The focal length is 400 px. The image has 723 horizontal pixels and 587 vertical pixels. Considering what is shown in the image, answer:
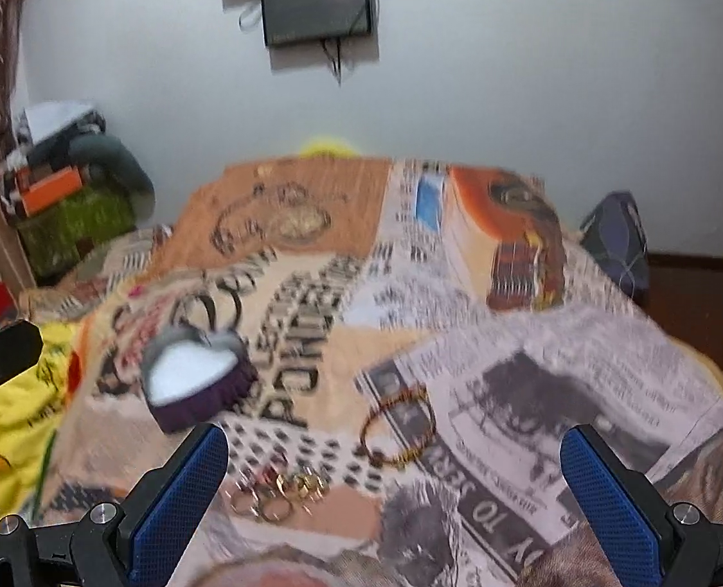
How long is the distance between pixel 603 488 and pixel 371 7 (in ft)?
4.941

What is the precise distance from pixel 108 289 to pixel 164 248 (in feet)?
1.463

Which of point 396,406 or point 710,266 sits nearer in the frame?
point 396,406

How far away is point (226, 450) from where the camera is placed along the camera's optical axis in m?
0.107

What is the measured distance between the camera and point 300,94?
1396 mm

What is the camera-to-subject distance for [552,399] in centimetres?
26.6

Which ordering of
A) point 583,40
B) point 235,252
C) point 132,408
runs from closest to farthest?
point 132,408 < point 235,252 < point 583,40

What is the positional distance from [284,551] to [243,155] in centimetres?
160.6

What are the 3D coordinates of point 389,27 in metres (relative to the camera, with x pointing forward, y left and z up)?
(1.212, -0.081, 0.976)

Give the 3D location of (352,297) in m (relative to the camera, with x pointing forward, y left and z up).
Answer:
(0.405, 0.009, -0.004)

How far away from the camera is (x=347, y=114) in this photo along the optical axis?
1.419m

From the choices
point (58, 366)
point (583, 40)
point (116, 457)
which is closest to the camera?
point (116, 457)

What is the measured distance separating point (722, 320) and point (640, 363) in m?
1.522

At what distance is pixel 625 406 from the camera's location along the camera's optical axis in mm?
233

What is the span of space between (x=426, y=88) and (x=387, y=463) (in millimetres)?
1394

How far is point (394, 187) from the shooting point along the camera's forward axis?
2.548 ft

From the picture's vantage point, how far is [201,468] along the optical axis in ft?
0.301

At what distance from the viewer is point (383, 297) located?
0.408 metres

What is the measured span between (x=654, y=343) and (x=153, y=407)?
445mm

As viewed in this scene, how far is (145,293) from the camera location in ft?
1.984

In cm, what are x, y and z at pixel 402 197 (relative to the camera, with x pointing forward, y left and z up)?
(75.1, -7.8, 18.6)

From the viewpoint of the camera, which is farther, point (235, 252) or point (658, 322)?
point (658, 322)

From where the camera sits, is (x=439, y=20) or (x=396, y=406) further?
(x=439, y=20)
